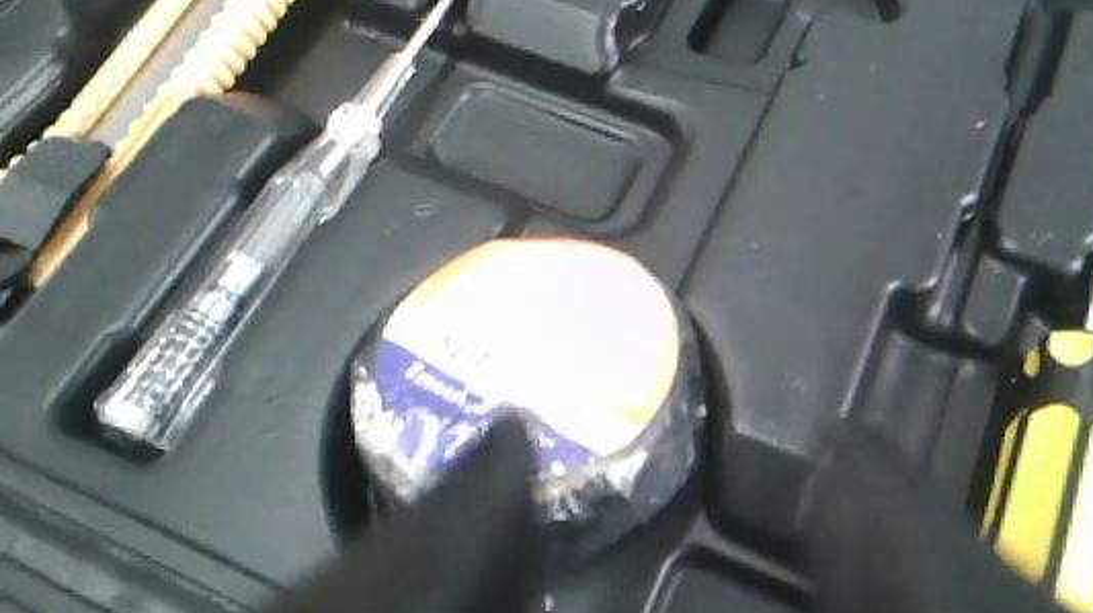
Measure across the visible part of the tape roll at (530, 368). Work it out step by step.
Actual span ≈ 5.1 cm
Edges: (376, 334), (695, 434)
Span in the image = √((695 - 376)² + (434 - 334)²) = 334 px
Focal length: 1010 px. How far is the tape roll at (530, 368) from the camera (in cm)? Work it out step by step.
Depth = focal length · actual span / span in the image = 1010 · 5.1 / 334 = 15.4 cm
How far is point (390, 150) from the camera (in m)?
0.199
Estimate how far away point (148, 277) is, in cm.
17.4
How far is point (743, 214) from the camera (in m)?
0.184
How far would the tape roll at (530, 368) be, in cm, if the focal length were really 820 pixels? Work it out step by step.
Depth = focal length · actual span / span in the image = 820 · 5.1 / 334 = 12.5 cm
